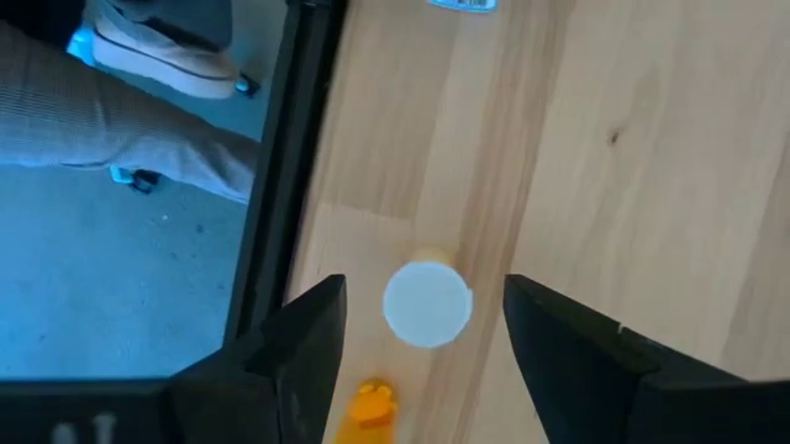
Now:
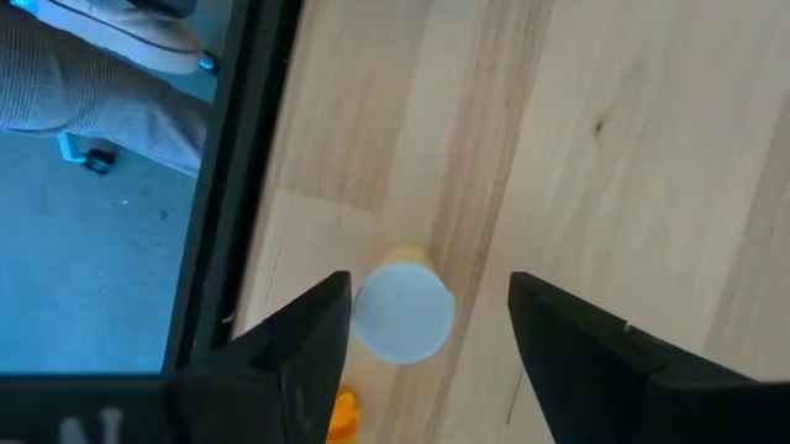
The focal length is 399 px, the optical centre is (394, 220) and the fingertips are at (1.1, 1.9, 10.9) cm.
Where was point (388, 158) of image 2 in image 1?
[419, 171]
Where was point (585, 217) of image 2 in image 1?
[604, 221]
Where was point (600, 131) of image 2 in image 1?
[616, 142]
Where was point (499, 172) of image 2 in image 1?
[522, 180]
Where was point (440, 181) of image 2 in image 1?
[467, 190]
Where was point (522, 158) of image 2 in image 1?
[543, 167]
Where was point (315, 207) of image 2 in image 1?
[354, 217]
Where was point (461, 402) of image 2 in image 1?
[491, 395]
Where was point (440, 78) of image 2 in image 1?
[466, 97]
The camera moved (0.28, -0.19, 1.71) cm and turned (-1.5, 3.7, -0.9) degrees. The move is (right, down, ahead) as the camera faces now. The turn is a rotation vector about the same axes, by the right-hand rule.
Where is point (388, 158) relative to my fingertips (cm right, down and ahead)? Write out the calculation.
Same point in image 1: (419, 171)
Lens distortion: small
Without the rotation = (419, 171) rotated by (1.5, -3.7, 0.9) degrees = (394, 161)
Parallax in x = 394 - 388 = 6 px, too small to triangulate
Depth ~ 16.5 cm
Right of the camera = (x - centre x) * depth / focal length = (388 - 394) * 16.5 / 399 = -0.2 cm
Down from the camera = (y - centre y) * depth / focal length = (158 - 220) * 16.5 / 399 = -2.6 cm
From the fingertips = (right, down, depth) - fingertips = (-0.2, -2.6, 16.5) - (1.1, 1.9, 10.9) = (-1.3, -4.5, 5.6) cm
Between the fingers? no
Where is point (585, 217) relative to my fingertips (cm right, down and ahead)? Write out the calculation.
Same point in image 1: (604, 221)
Lens distortion: small, but the point shifts too little to triangulate reliably
Depth ~ 16.1 cm
Right of the camera = (x - centre x) * depth / focal length = (585 - 394) * 16.1 / 399 = 7.7 cm
Down from the camera = (y - centre y) * depth / focal length = (217 - 220) * 16.1 / 399 = -0.1 cm
From the fingertips = (right, down, depth) - fingertips = (7.7, -0.1, 16.1) - (1.1, 1.9, 10.9) = (6.6, -2.0, 5.2) cm
Between the fingers? no
